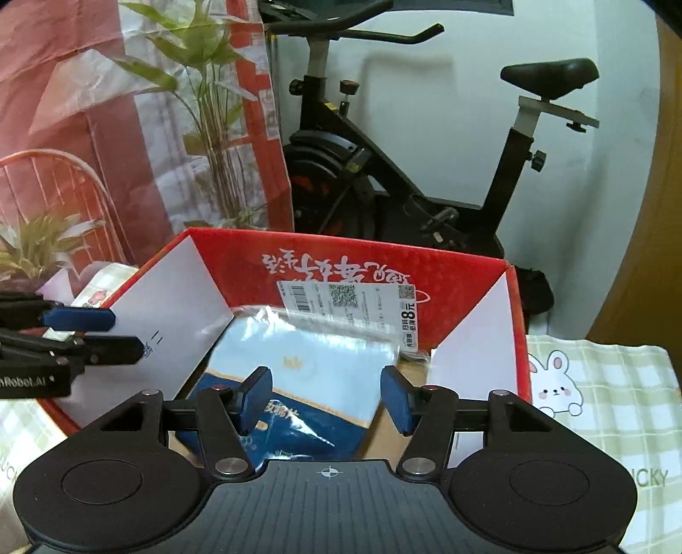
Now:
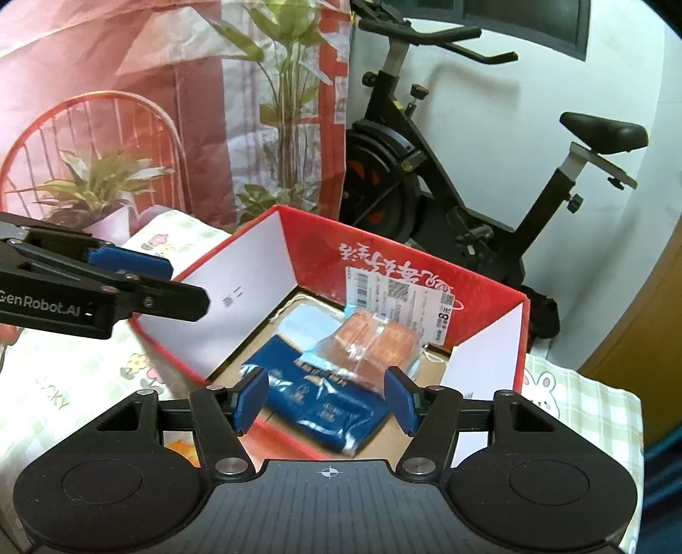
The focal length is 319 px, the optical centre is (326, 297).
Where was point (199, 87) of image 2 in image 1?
[115, 129]
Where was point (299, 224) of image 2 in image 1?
[215, 244]
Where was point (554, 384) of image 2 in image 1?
[568, 363]
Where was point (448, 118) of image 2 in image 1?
[388, 111]
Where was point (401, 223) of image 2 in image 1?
[361, 230]
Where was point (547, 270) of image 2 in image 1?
[526, 241]
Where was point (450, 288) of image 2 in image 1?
[406, 277]
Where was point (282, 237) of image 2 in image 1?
[203, 264]
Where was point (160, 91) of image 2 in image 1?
[76, 141]
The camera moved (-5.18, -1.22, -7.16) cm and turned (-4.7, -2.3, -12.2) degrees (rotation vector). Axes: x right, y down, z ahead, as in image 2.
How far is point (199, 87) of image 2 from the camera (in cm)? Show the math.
In image 1: (115, 129)
Lens distortion: too large to triangulate
Depth by eye ≈ 51.0 cm
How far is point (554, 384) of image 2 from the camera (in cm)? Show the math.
In image 1: (568, 363)
Lens distortion: too large to triangulate
Depth by eye ≈ 34.6 cm
